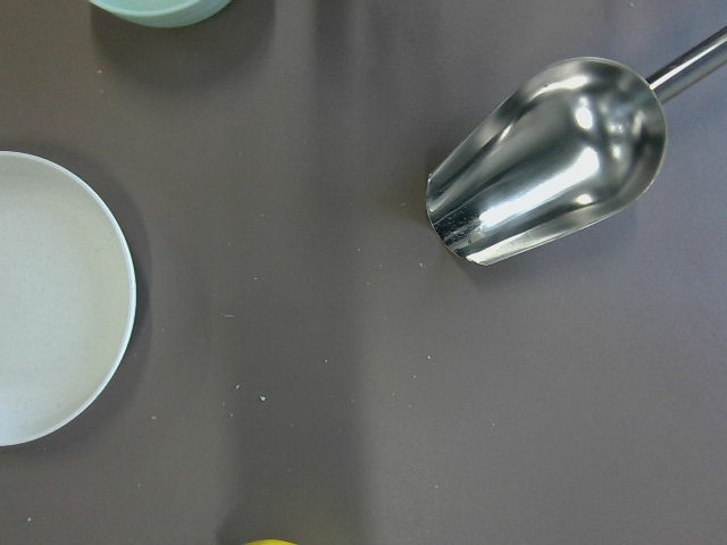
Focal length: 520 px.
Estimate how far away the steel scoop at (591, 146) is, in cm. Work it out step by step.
Real size ≈ 9.6 cm
Edges: (542, 72), (629, 202)
Size in the image = sqrt((629 - 542)^2 + (202 - 72)^2) = 156 px
Depth = focal length * real size / size in the image = 520 * 9.6 / 156 = 32.0 cm
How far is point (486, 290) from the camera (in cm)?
35.4
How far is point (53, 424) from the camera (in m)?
0.36
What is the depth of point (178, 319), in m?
0.37
